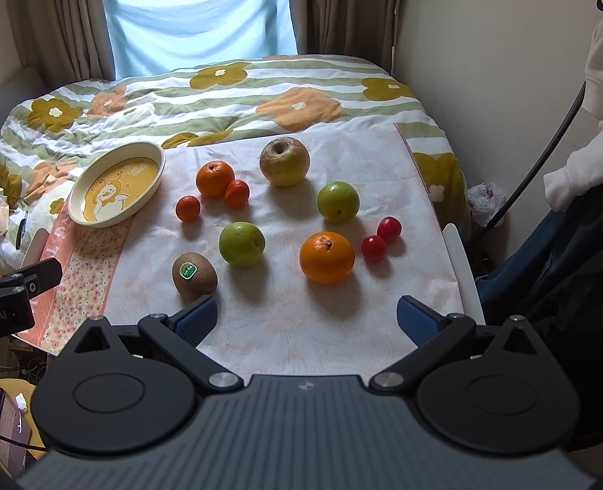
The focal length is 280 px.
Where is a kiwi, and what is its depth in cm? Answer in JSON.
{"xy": [193, 274], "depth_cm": 28.7}
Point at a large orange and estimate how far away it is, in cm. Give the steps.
Position in the image: (327, 254)
Opposite edges: (301, 266), (352, 249)
Apparent size = sqrt((352 - 301)**2 + (266 - 249)**2) = 54 px
Actual size ~ 5.9 cm
Distance from the camera = focal length * actual size / apparent size = 280 * 5.9 / 54 = 30.6 cm
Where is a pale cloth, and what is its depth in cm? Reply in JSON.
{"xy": [279, 323], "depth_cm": 29.2}
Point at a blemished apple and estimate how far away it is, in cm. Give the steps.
Position in the image: (241, 245)
Opposite edges: (219, 244), (265, 244)
Apparent size = 265 - 219 = 46 px
Actual size ~ 5.3 cm
Distance from the camera = focal length * actual size / apparent size = 280 * 5.3 / 46 = 32.3 cm
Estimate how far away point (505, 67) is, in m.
0.586
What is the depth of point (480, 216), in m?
0.771
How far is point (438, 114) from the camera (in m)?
1.035
